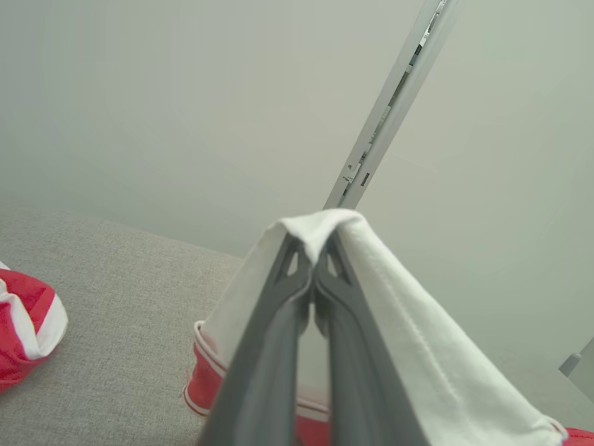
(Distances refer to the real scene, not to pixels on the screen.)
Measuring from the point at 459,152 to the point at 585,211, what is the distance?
0.444 meters

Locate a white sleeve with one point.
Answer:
(413,367)

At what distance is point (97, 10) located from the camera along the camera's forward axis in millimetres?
623

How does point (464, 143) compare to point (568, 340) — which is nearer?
point (464, 143)

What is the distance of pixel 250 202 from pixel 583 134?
2.780ft

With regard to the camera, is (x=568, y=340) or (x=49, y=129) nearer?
(x=49, y=129)

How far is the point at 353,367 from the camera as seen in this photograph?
0.216 feet

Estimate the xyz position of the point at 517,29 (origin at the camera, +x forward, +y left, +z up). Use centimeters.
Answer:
(72.0, -47.9, 42.1)

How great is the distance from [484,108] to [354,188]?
0.349 m

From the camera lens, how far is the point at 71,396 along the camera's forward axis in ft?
0.800

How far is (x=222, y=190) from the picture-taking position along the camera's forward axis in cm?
80.3

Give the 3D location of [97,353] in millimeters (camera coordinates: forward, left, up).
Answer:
(280, 161, -106)

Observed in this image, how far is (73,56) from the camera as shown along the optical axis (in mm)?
651

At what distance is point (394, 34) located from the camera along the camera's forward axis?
70.2 centimetres

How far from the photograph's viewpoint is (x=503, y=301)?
3.401ft

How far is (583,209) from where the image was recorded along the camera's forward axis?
0.927m

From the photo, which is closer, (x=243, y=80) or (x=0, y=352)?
(x=0, y=352)

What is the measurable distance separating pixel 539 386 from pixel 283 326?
0.658 metres
